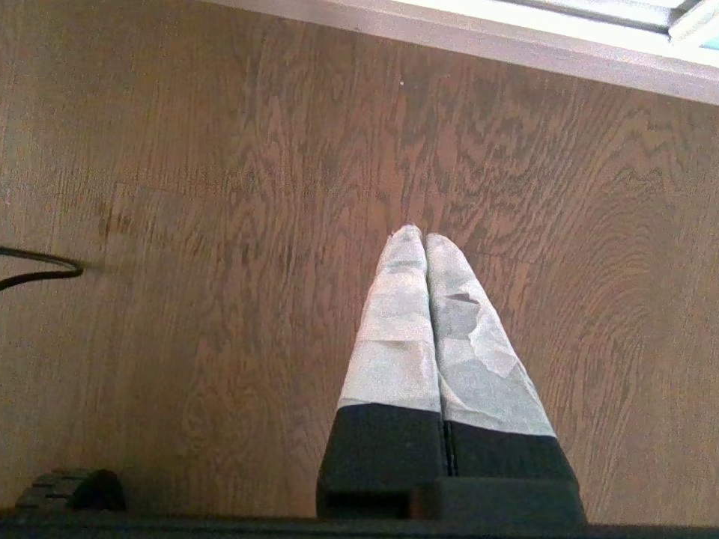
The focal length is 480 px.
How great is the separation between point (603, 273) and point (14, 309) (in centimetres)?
68.5

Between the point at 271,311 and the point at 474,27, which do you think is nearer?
the point at 474,27

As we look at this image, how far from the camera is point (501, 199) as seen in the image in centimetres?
54.2

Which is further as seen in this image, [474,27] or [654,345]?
[654,345]

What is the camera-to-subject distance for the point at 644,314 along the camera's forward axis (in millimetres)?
544

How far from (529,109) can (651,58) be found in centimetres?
12.5

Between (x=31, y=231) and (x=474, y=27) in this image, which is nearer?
(x=474, y=27)

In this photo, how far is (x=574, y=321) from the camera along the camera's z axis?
54.9 cm

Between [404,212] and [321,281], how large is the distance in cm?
12.3

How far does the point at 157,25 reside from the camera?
54.5cm

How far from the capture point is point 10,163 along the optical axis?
22.17 inches

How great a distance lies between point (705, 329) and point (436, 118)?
397 millimetres

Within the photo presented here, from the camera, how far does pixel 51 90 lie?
0.556 metres

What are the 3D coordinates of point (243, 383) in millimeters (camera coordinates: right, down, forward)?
(-135, 134, 569)

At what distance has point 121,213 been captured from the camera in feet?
1.842

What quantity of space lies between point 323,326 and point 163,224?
216 millimetres

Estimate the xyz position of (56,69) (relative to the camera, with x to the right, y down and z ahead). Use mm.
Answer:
(-341, -226, 554)

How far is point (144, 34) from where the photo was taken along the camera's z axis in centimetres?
54.7

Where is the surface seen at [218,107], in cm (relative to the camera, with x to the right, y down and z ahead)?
(-15.8, -18.2, 54.9)

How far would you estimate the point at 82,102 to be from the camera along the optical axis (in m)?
0.555

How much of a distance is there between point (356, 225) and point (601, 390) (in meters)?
0.346
